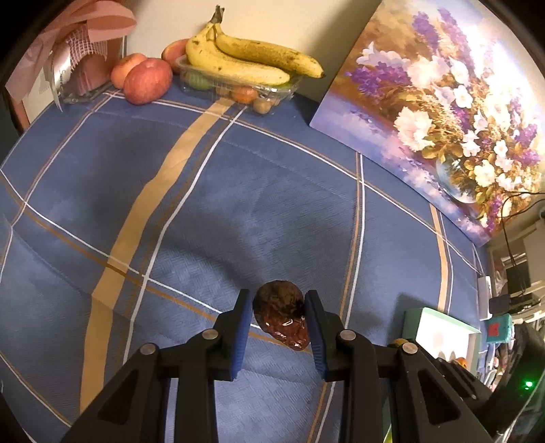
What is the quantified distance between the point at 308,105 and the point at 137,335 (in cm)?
41.4

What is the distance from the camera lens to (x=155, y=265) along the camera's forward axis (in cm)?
16.1

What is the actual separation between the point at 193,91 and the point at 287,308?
0.331m

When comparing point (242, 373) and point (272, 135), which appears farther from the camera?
point (272, 135)

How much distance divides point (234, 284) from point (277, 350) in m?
0.071

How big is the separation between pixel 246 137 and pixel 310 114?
0.147 meters

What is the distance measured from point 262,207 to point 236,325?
149 millimetres

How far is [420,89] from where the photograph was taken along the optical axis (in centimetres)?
19.0

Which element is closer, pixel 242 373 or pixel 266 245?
pixel 242 373

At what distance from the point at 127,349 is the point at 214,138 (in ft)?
0.802

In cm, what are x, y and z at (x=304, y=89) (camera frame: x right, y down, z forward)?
(5.5, -28.4, 32.0)

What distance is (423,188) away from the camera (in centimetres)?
32.2

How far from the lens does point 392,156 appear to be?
295mm

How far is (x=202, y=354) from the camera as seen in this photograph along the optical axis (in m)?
0.063

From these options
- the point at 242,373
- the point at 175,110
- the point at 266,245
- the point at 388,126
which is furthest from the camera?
the point at 388,126

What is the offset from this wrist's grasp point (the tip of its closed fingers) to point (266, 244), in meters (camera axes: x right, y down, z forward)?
(-0.009, -0.030, 0.070)

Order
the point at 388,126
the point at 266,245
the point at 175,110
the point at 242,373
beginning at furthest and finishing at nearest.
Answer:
the point at 388,126 > the point at 175,110 > the point at 266,245 > the point at 242,373

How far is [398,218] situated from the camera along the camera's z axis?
27.9 cm

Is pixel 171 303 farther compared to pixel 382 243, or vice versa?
pixel 382 243

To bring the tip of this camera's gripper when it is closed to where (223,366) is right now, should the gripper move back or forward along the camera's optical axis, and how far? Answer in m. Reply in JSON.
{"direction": "back", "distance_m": 0.068}

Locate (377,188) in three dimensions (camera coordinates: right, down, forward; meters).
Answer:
(0.156, -0.078, 0.287)

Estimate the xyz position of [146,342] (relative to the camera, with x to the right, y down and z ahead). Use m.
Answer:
(-0.108, 0.086, 0.136)

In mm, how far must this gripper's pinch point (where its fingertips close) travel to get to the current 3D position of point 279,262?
69

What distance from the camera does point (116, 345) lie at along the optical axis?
124 millimetres

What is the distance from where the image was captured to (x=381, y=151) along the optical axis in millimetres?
294

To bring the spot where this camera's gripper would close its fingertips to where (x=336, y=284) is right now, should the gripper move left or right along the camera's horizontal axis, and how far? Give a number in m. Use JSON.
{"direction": "right", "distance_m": 0.064}

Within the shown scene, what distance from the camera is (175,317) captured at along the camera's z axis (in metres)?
0.153
